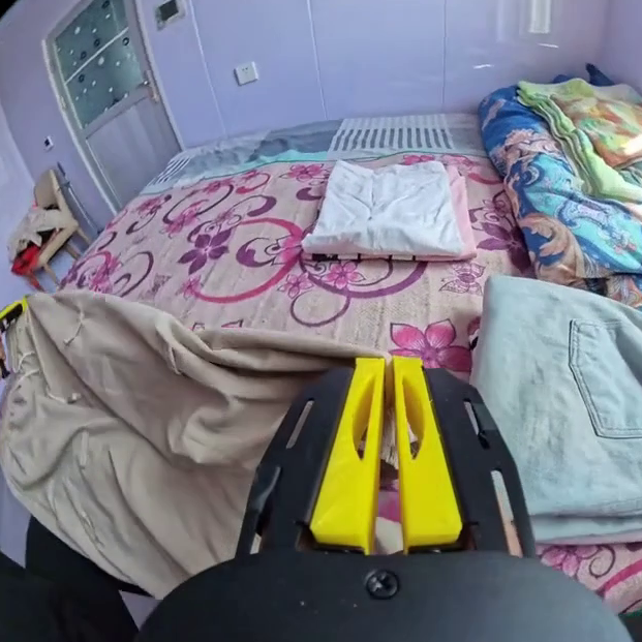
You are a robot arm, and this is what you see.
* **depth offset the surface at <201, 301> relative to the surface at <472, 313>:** 169 millimeters.
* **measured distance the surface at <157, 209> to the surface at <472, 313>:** 1120 millimeters.
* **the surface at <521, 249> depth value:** 467 millimeters.
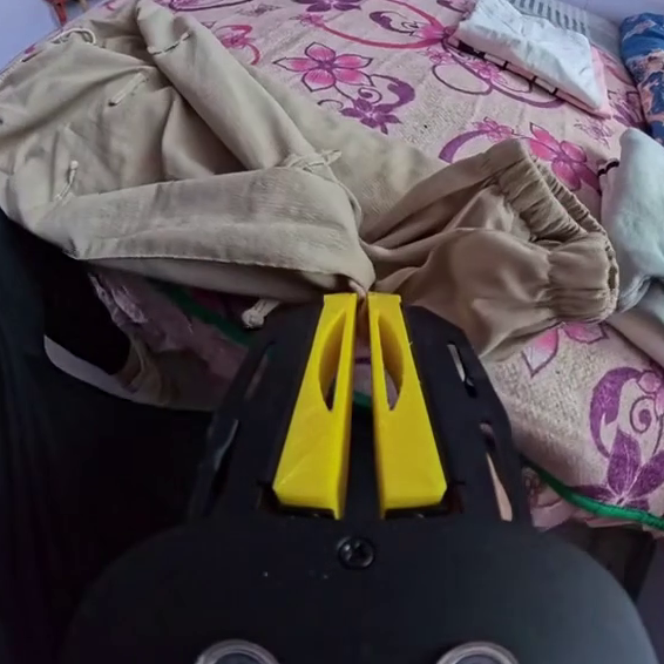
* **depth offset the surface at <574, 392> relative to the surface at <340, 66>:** -147 millimeters.
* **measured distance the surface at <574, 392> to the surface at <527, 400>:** 49 millimeters.
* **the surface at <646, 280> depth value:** 196 millimeters.
